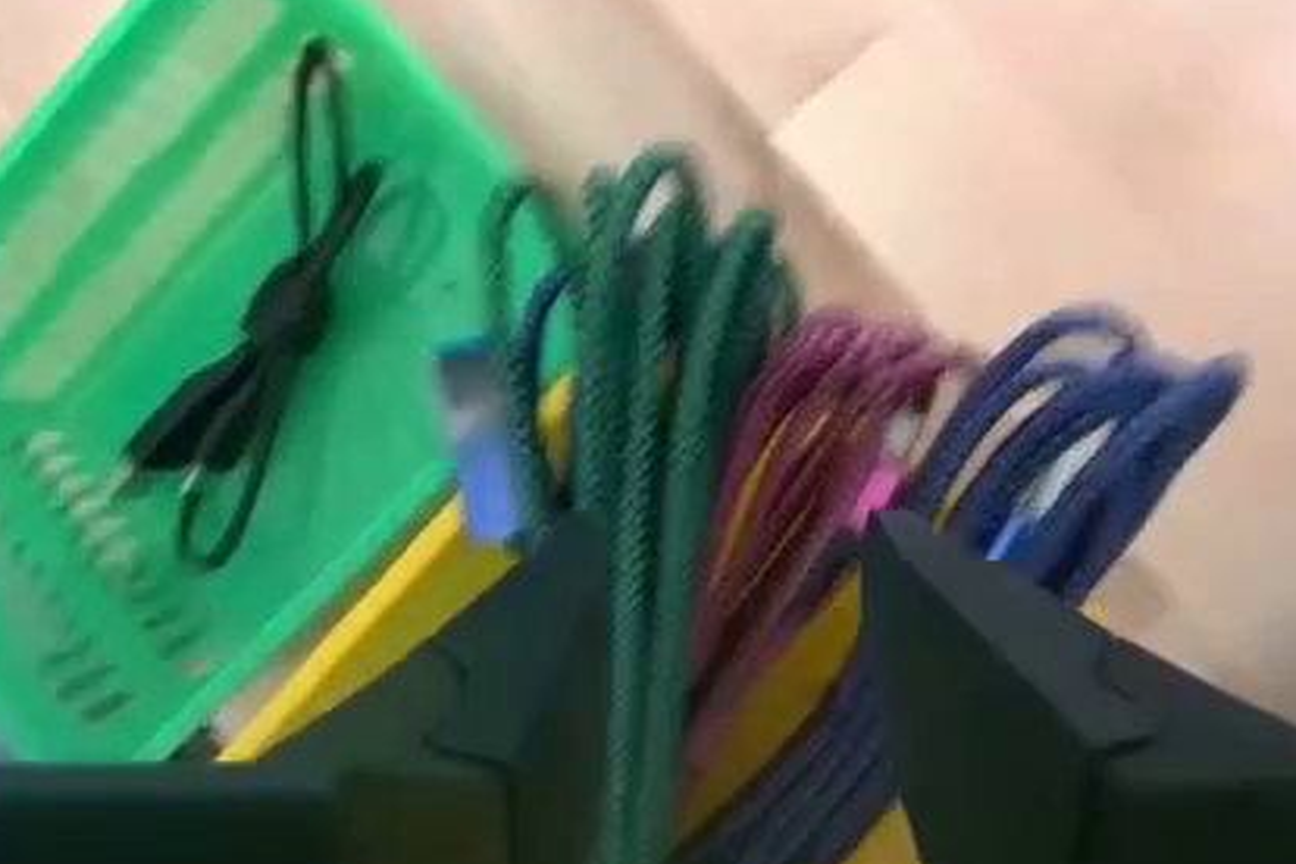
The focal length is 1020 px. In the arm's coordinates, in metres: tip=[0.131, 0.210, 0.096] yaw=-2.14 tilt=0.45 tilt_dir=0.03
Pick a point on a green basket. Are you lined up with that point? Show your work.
Green basket: pixel (36, 330)
Where the gripper would land: (788, 515)
Offset right in the image ≈ -0.183 m
Offset up in the image ≈ 0.031 m
Image right, in the arm's axes = (cos(yaw), sin(yaw)) = (cos(-2.14), sin(-2.14)) = (-0.539, -0.842)
Image up, in the arm's axes = (-sin(yaw), cos(yaw)) = (0.842, -0.539)
Move = offset right × image right + offset up × image up = -0.183 × (-0.539, -0.842) + 0.031 × (0.842, -0.539) = (0.125, 0.137) m
Goal = tip + move = (0.131, 0.210) + (0.125, 0.137) = (0.256, 0.347) m
Length of the move = √(0.125² + 0.137²) = 0.185 m
Lined up (within 0.02 m)? 0.185 ≥ 0.02, so no
